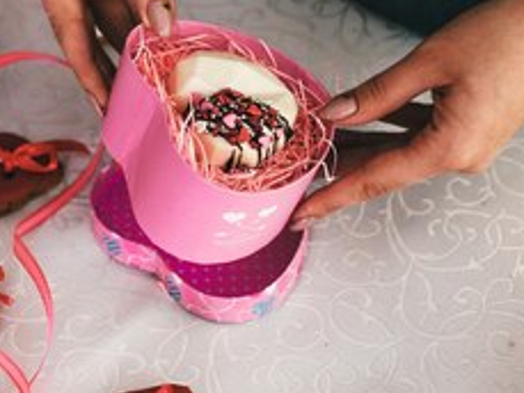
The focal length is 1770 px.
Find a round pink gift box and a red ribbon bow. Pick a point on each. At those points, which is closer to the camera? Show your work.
Round pink gift box: pixel (172, 177), depth: about 90.0 cm
Red ribbon bow: pixel (5, 156), depth: about 101.3 cm
Compare the depths: 90.0 < 101.3
Closer: round pink gift box
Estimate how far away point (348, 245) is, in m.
1.010
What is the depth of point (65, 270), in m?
0.998
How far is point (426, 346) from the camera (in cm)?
96.7
